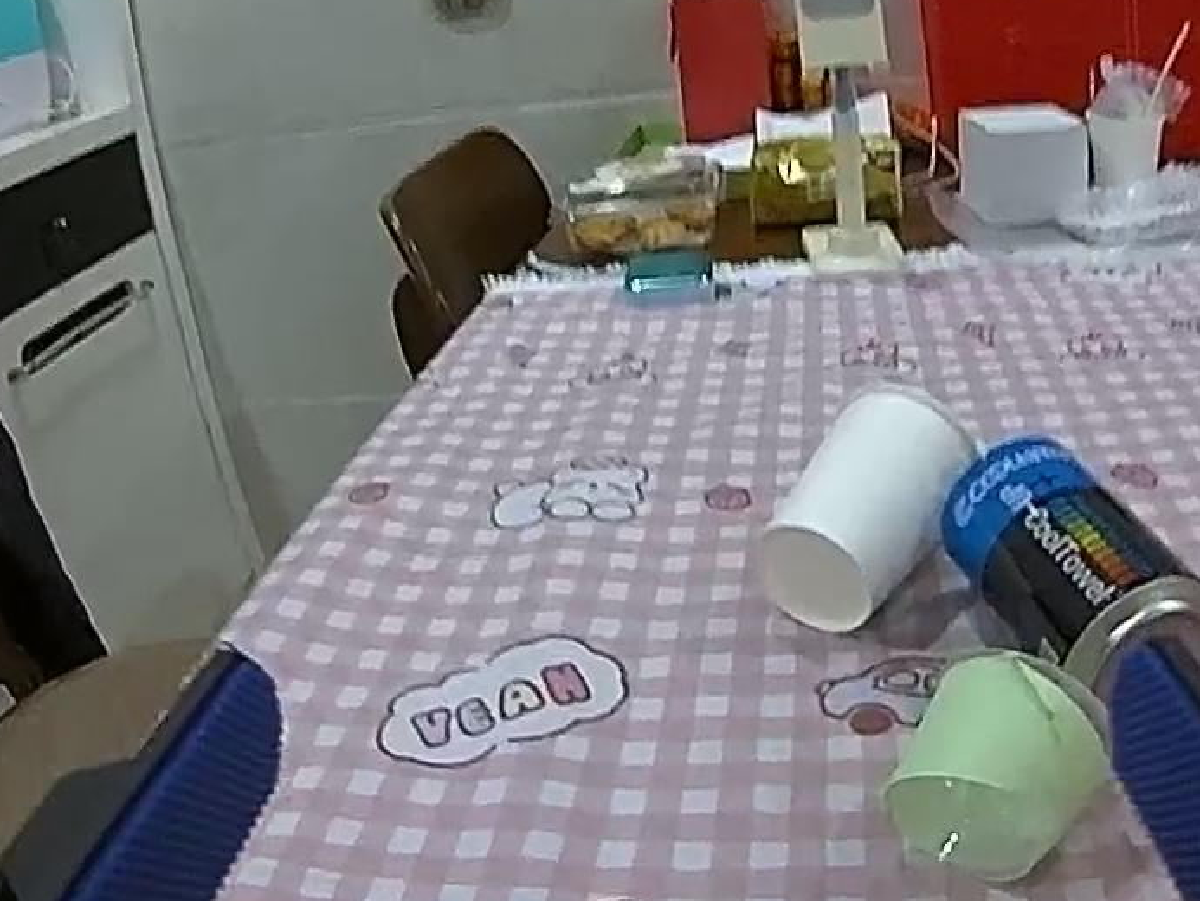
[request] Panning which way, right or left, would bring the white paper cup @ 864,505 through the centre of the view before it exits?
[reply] right
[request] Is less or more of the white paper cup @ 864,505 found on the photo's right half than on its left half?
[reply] more
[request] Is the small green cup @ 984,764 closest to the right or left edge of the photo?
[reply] right
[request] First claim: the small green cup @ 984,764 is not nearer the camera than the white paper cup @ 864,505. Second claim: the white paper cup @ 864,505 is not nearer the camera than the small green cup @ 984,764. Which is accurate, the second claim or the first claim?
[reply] the second claim
